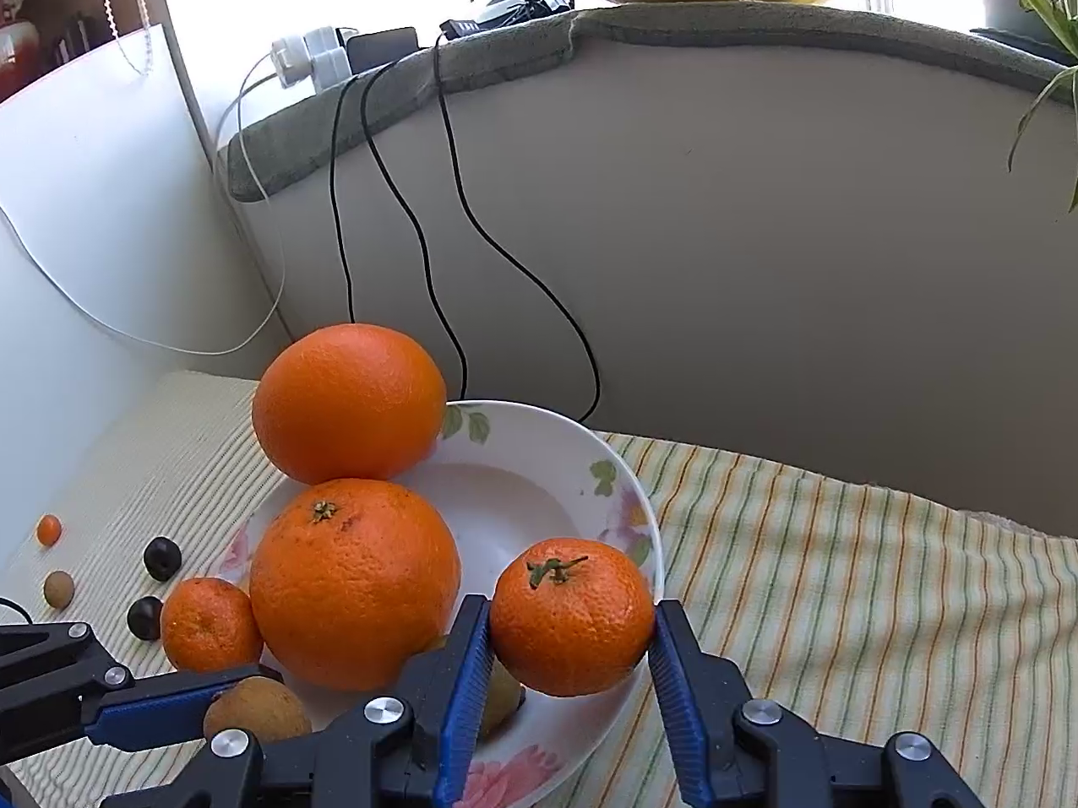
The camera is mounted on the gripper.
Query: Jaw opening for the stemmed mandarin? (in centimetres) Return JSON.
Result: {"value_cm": 3.5}
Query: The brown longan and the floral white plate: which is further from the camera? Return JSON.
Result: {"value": "floral white plate"}
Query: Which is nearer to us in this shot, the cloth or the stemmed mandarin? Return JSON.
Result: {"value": "stemmed mandarin"}
